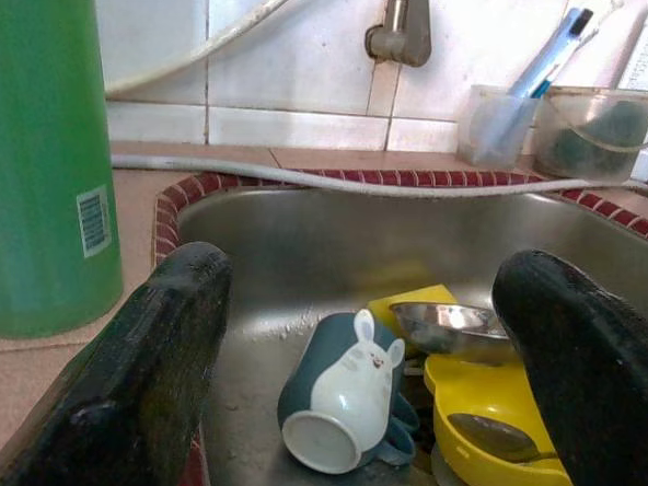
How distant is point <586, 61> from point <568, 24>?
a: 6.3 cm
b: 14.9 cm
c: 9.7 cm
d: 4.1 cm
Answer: b
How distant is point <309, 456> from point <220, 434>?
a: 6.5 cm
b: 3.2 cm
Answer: a
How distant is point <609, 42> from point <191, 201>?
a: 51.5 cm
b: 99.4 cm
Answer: a
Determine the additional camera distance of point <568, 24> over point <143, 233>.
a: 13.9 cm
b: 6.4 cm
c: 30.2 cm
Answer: a
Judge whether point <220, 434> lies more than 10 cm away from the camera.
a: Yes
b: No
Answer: a
